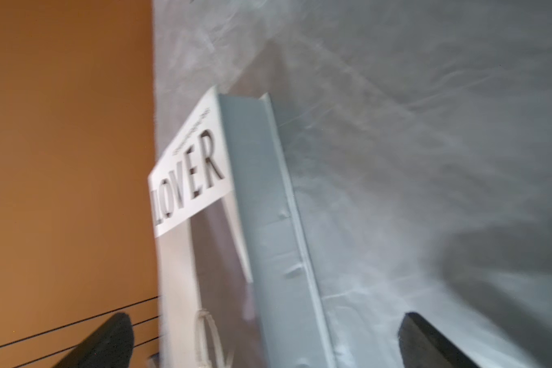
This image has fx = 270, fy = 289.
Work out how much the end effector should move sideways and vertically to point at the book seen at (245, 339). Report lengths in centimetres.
Left: 0.9 cm / down: 5.7 cm

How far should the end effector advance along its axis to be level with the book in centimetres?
3.3 cm

